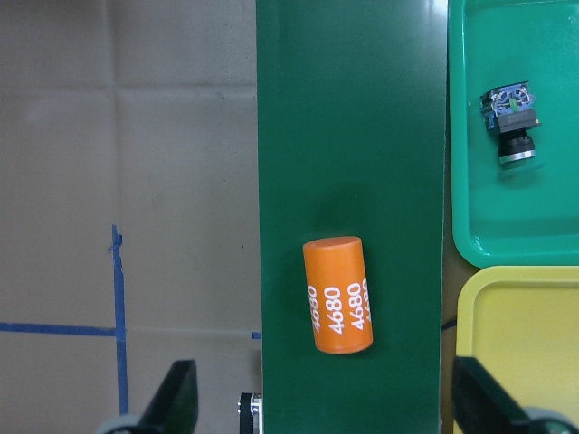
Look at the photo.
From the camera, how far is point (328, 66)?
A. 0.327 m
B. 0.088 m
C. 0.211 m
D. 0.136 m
A. 0.327 m
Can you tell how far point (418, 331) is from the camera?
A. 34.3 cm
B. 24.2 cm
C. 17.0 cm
A. 34.3 cm
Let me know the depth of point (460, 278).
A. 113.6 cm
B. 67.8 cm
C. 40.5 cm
C. 40.5 cm
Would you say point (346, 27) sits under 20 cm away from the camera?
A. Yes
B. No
B. No
